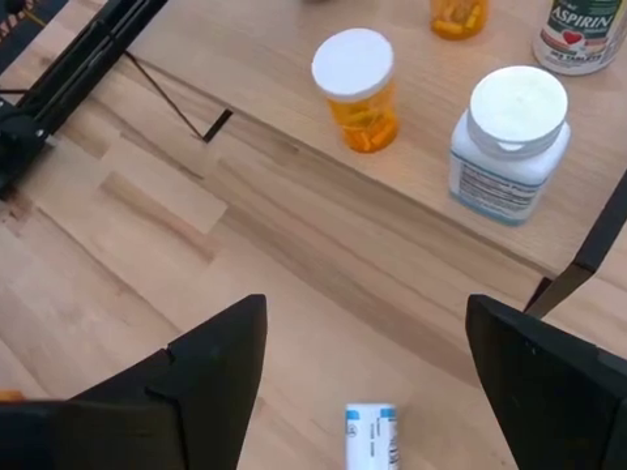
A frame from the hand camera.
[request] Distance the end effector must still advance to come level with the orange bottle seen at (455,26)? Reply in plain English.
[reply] Estimated 22.6 cm.
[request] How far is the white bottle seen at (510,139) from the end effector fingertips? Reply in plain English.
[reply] I'd put it at 10.9 cm.
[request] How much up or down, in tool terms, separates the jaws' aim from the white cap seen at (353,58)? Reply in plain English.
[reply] Move 6.6 cm up.
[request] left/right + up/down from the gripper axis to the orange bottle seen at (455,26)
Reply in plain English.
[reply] The gripper should go 7.5 cm to the right and 9.0 cm up.
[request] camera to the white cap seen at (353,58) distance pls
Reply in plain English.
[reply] It's 23.0 cm away.
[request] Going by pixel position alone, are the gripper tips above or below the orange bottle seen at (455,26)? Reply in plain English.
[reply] In the 2D image, the gripper tips are below the orange bottle seen at (455,26).
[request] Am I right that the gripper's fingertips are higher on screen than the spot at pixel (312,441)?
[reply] Yes.
